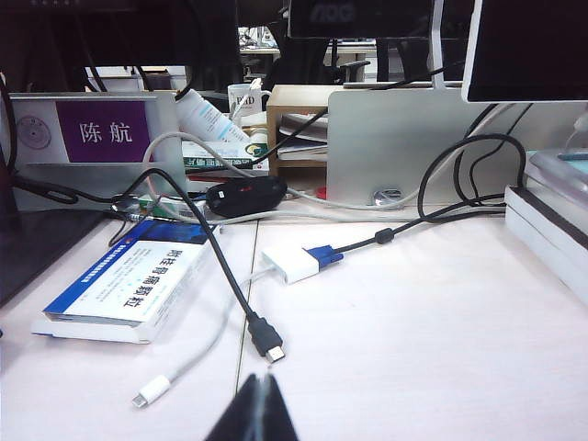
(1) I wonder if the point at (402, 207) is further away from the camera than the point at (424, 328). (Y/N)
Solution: Y
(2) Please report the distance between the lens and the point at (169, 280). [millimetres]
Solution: 404 millimetres
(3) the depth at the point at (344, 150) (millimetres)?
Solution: 576 millimetres
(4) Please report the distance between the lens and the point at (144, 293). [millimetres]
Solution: 387 millimetres
